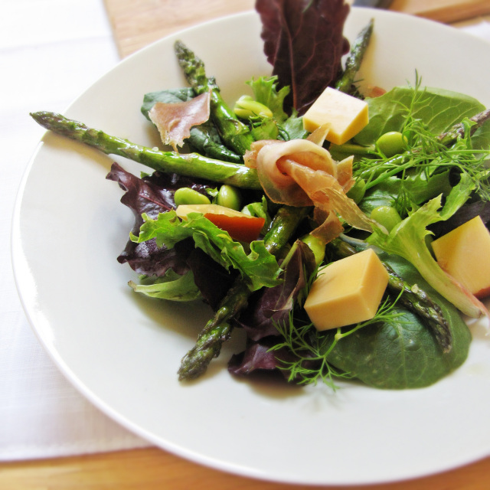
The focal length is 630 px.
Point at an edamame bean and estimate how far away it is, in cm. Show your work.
Position in the image: (250, 108)
Edges: (235, 105), (272, 112)
Span in the image = sqrt((272 - 235)**2 + (112 - 105)**2) = 38 px
Real span ~ 1.6 cm
Depth = focal length * real span / span in the image = 630 * 1.6 / 38 = 26.5 cm
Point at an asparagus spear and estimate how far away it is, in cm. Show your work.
Position in the image: (152, 155)
Edges: (31, 114), (260, 187)
Span in the image = sqrt((260 - 31)**2 + (187 - 114)**2) = 240 px
Real span ~ 9.7 cm
Depth = focal length * real span / span in the image = 630 * 9.7 / 240 = 25.5 cm
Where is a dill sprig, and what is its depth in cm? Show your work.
Position in the image: (321, 346)
Edges: (280, 366), (400, 311)
Span in the image = sqrt((400 - 280)**2 + (366 - 311)**2) = 132 px
Real span ~ 4.5 cm
Depth = focal length * real span / span in the image = 630 * 4.5 / 132 = 21.5 cm
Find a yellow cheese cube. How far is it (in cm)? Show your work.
Position in the image: (347, 291)
Edges: (311, 321), (381, 263)
Span in the image = sqrt((381 - 311)**2 + (321 - 263)**2) = 91 px
Real span ~ 3.0 cm
Depth = focal length * real span / span in the image = 630 * 3.0 / 91 = 20.8 cm
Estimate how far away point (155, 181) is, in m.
0.254
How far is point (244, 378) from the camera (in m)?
0.208
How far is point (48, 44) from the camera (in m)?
0.362
